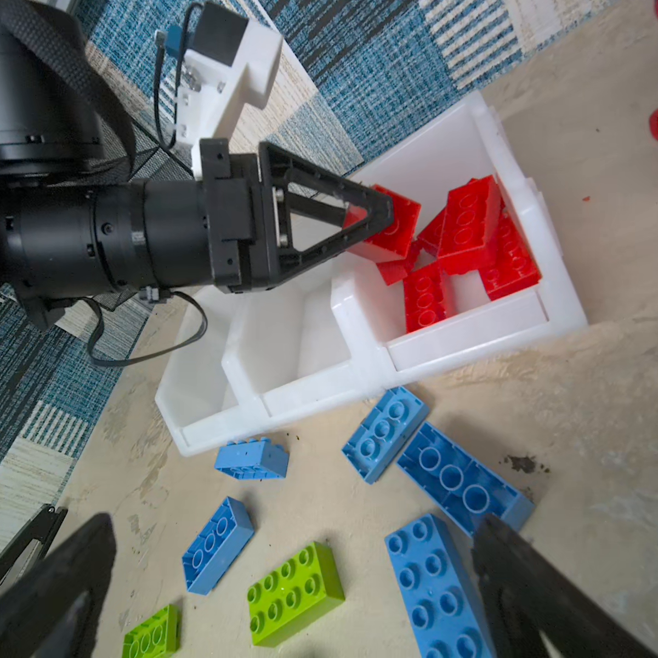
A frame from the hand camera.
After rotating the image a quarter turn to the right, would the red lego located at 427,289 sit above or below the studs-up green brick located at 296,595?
Below
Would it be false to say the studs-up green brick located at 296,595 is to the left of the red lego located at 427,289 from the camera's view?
No
